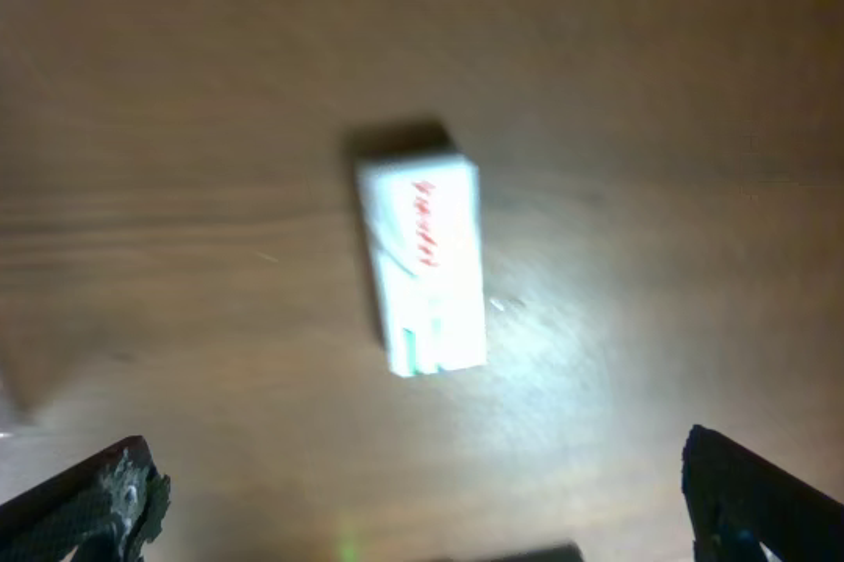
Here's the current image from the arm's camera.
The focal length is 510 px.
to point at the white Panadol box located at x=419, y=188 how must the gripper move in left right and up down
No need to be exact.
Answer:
9 mm to the right / 10 mm up
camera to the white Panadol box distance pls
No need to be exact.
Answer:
244 mm
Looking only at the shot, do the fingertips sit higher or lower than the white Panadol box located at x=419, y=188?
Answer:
lower
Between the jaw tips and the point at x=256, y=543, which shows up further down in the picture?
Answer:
the point at x=256, y=543
